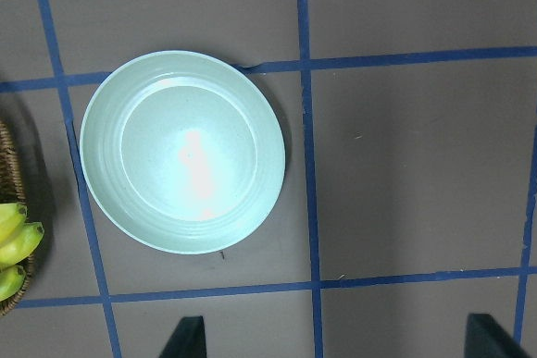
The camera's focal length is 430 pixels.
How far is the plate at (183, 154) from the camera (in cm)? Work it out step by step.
Physical size: about 19.6 cm
Edges: (81, 152), (284, 152)
Size in the image = 284 - 81 = 203 px
Distance = focal length * physical size / size in the image = 430 * 19.6 / 203 = 41.5 cm
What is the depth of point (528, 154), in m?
0.46
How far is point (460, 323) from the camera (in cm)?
51.3
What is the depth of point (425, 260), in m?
0.49
